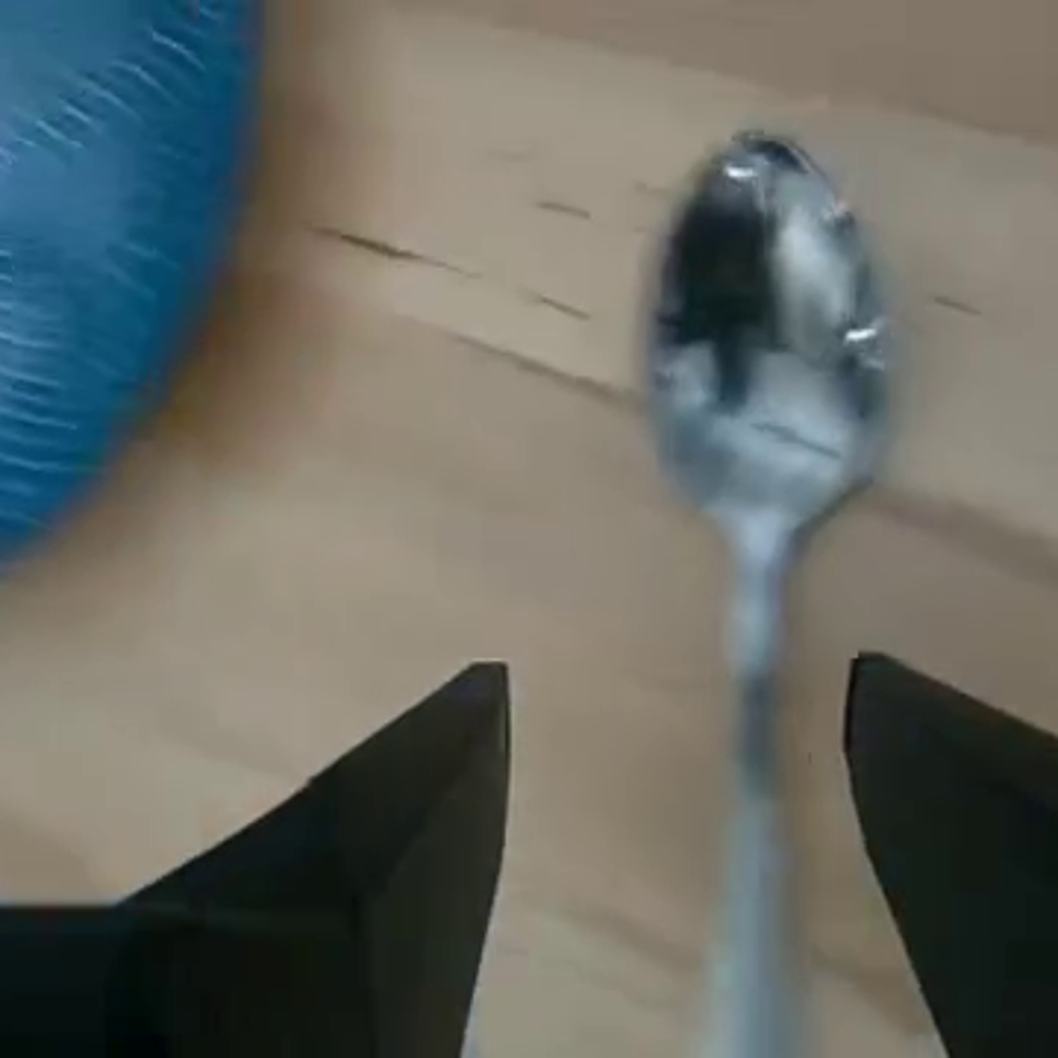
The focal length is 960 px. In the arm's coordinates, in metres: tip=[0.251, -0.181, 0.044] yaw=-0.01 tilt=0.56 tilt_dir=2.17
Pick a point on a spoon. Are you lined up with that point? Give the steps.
Spoon: pixel (768, 295)
Spot straight below the gripper: (753, 674)
Offset right in the picture ≈ 0.004 m
Offset up in the picture ≈ 0.062 m
Picture right, in the arm's axes = (cos(yaw), sin(yaw)) = (cos(-0.01), sin(-0.01)) = (1.000, -0.010)
Picture up, in the arm's axes = (-sin(yaw), cos(yaw)) = (0.010, 1.000)
Move = offset right × picture right + offset up × picture up = 0.004 × (1.000, -0.010) + 0.062 × (0.010, 1.000) = (0.005, 0.062) m
New position = tip + move = (0.251, -0.181) + (0.005, 0.062) = (0.256, -0.119) m
Length of the move = √(0.005² + 0.062²) = 0.062 m
Lined up (within 0.02 m)? 0.062 ≥ 0.02, so no
